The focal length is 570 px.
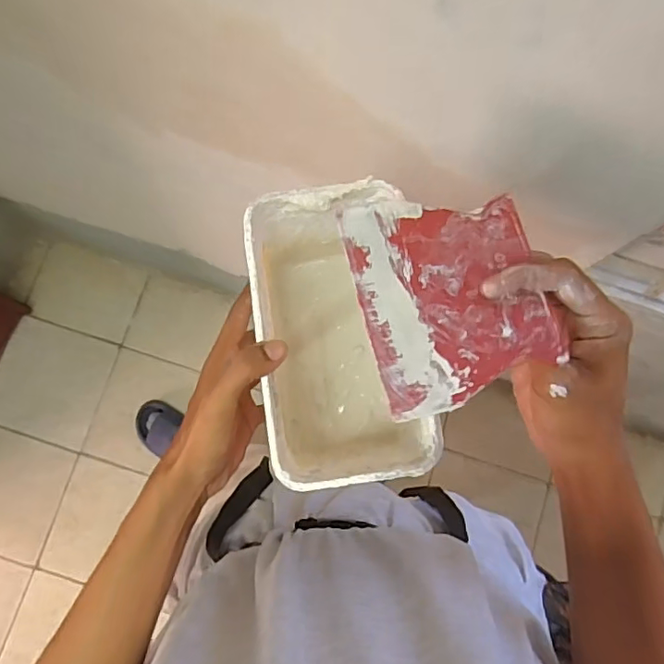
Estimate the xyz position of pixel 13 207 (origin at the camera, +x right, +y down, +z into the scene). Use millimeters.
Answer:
(-833, -325, 1480)

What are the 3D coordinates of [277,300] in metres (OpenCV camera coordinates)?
(-0.046, -0.027, 0.485)

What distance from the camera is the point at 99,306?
5.161 feet

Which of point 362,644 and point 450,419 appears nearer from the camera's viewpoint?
point 362,644

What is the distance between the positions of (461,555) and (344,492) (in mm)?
145

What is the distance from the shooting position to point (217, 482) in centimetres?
41.5

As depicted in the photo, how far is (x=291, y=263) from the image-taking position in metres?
0.50

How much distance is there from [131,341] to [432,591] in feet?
4.47

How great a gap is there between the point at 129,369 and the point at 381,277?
1.36m

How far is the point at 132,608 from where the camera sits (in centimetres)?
36.9

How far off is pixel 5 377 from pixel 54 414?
170mm

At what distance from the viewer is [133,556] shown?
374 millimetres

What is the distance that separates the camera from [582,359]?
326 millimetres

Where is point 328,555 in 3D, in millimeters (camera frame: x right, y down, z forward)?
(-2, 157, 398)

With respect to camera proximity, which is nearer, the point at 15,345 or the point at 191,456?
the point at 191,456

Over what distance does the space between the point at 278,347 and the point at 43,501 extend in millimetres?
1370

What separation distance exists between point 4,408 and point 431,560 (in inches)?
57.99

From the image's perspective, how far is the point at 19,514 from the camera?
144.0cm

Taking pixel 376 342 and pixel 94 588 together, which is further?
pixel 94 588

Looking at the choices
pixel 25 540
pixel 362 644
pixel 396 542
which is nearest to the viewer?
pixel 362 644

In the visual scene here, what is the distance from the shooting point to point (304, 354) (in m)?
0.50

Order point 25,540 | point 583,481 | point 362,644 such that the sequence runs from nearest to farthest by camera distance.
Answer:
point 362,644 → point 583,481 → point 25,540

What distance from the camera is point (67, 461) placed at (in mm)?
1480
